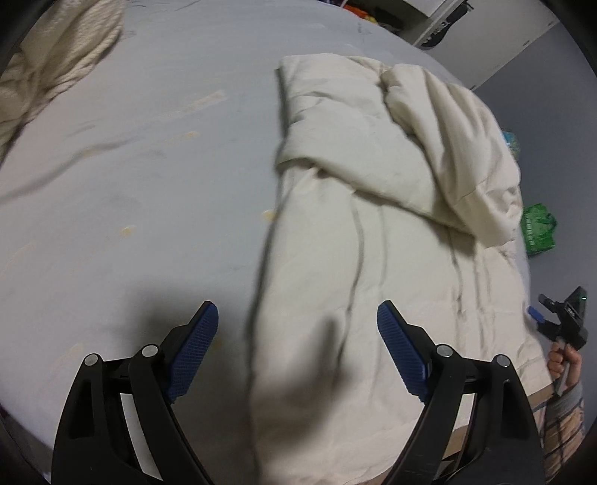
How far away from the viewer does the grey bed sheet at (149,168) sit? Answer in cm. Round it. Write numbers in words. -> fifteen centimetres
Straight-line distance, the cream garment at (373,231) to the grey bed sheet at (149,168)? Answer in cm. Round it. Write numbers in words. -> nineteen centimetres
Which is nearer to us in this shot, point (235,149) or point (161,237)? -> point (161,237)
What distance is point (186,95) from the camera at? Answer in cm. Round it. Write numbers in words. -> seventeen centimetres
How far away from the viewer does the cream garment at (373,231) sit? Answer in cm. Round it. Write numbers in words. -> nineteen centimetres
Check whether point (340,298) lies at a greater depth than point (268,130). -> no
